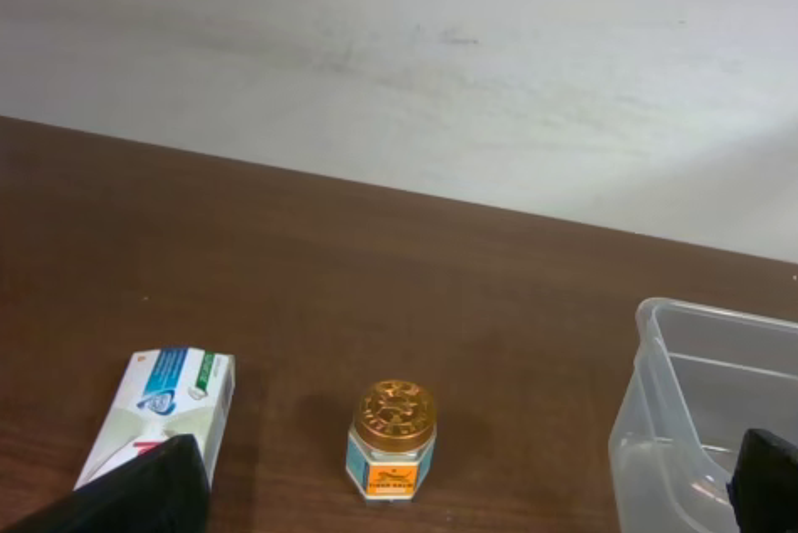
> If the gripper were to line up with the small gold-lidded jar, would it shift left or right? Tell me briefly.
Left, as far as I can tell.
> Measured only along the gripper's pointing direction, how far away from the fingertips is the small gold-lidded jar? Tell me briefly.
Roughly 5 in ahead of the tips.
